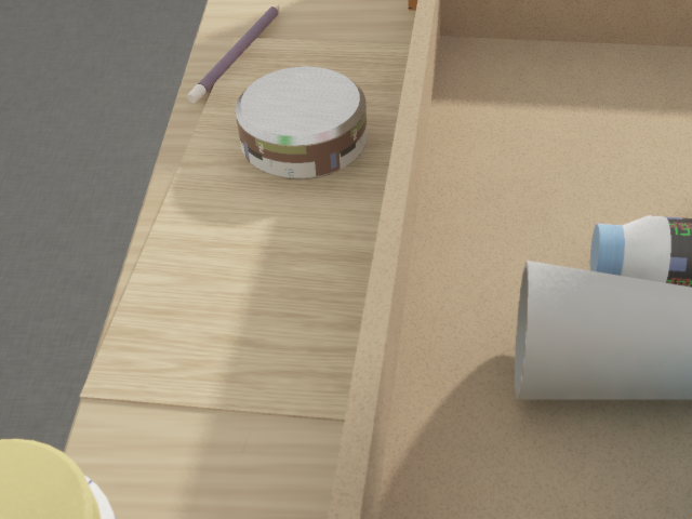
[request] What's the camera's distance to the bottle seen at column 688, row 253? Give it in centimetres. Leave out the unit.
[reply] 43.4
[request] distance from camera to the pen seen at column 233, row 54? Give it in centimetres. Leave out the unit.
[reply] 64.6
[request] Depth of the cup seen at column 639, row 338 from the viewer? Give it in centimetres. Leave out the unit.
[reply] 37.4
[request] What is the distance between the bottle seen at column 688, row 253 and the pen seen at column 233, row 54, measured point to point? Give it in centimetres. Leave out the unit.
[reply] 36.9
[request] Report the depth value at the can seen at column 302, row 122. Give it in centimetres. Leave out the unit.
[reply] 53.4
